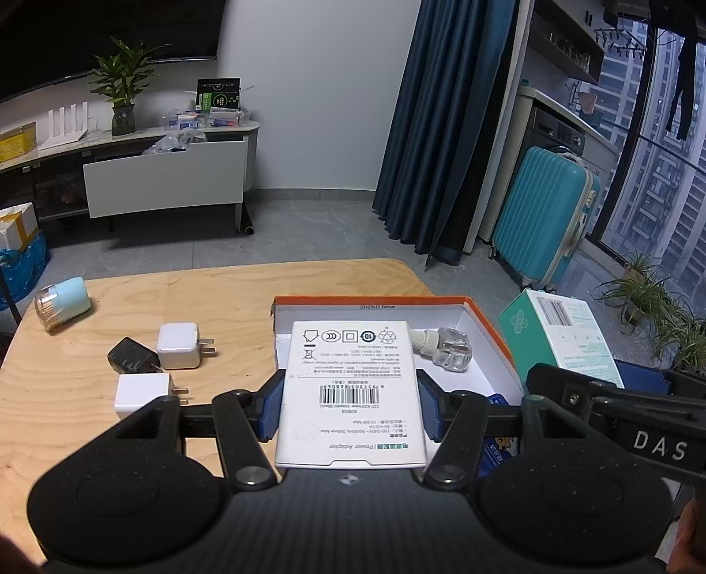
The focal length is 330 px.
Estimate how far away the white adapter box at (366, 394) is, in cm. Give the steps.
True span ~ 5.4 cm
Edge pixels: (283, 394), (418, 394)
Span in pixels = 418 - 283 = 135 px
Depth = focal length * true span / span in pixels = 330 * 5.4 / 135 = 13.2 cm
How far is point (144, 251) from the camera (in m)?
1.067
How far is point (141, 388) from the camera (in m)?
0.216
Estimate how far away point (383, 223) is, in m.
1.598
